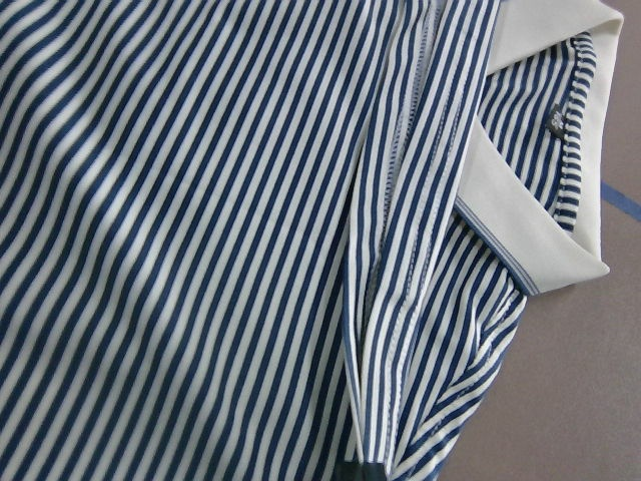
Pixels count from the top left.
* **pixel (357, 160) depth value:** 206 mm
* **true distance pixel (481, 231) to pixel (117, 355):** 158 mm
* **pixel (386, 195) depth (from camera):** 201 mm
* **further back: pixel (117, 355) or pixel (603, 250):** Pixel (603, 250)
